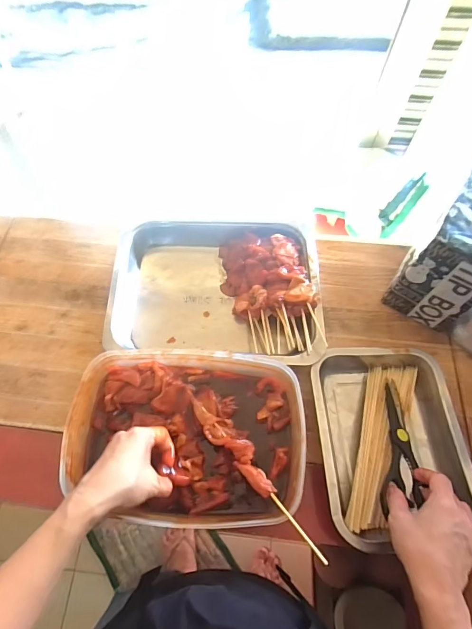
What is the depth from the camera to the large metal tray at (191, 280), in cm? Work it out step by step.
Edges: (109, 286), (320, 304)
Actual size parallel to the image plane ≈ 35.9 cm
Size in pixels = √((320 - 109)² + (304 - 286)²) = 212 px
Focal length ≈ 370 px
Depth = focal length · actual size / size in pixels = 370 · 35.9 / 212 = 62.7 cm
